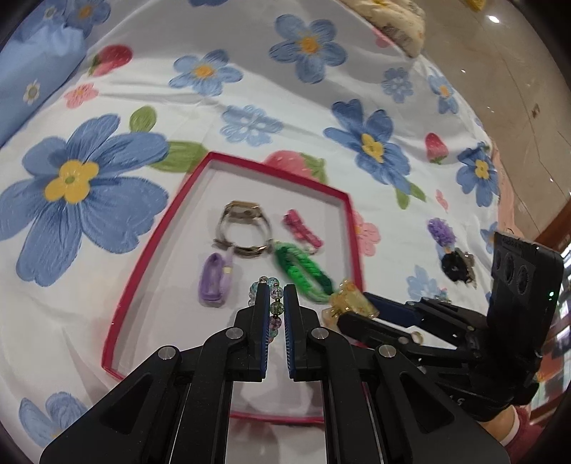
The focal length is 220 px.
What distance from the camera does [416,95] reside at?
44.0cm

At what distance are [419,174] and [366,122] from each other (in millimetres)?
226

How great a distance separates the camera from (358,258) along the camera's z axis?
238 mm

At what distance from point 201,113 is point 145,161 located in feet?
0.507

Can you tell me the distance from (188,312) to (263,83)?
443 mm

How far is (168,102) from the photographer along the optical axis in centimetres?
30.7

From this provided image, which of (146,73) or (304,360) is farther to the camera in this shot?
(146,73)

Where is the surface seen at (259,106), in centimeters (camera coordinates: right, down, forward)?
(-3.0, -25.2, 38.0)

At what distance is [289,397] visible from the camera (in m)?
0.151

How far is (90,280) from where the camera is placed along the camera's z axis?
0.468ft

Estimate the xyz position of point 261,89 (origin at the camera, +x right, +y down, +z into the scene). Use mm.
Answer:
(-29, -301, 384)

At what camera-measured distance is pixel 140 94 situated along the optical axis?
289 mm

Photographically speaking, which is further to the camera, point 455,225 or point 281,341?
point 455,225

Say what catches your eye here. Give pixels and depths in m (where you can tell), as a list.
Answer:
- black hair accessory [455, 266]: 0.345 m
- pink hair clip [302, 228]: 0.262 m
- purple bow [214, 282]: 0.193 m
- watch [243, 228]: 0.248 m
- beaded bracelet [275, 307]
- green braided band [303, 273]

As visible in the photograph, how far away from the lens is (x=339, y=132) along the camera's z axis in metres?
0.450

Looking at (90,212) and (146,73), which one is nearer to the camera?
(90,212)

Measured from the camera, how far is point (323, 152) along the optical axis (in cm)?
38.3

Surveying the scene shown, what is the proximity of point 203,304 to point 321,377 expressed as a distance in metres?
0.142
